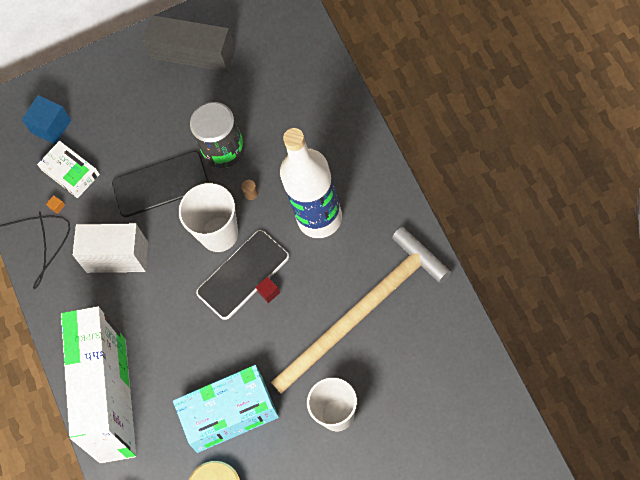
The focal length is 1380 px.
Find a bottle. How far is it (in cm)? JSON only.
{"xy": [309, 187], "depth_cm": 212.2}
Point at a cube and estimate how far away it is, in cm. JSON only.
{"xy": [46, 119], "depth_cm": 239.1}
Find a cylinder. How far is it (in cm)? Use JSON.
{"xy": [249, 189], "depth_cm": 231.6}
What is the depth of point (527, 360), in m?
2.878
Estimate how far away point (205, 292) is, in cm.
227.9
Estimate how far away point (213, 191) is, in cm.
226.0
